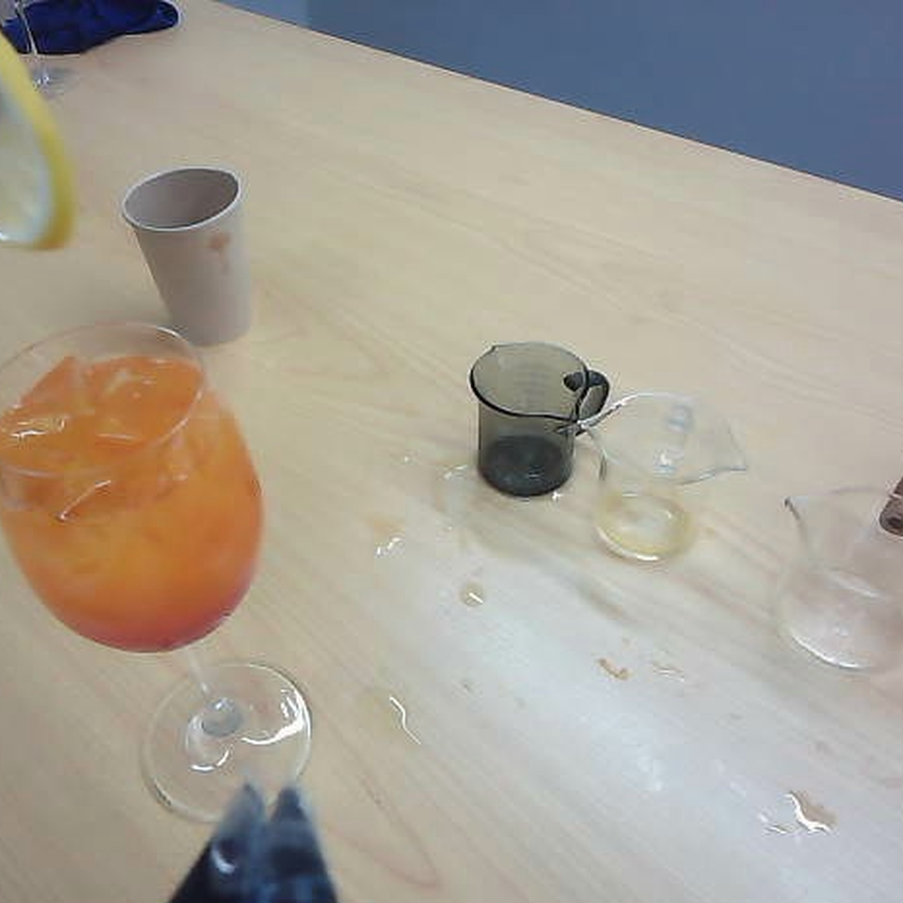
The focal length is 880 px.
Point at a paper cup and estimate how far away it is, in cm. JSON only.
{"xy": [198, 281], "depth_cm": 54.5}
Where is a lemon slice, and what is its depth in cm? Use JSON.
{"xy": [8, 173], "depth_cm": 20.4}
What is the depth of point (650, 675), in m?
0.389
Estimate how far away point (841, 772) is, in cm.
35.2
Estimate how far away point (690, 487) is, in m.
0.458
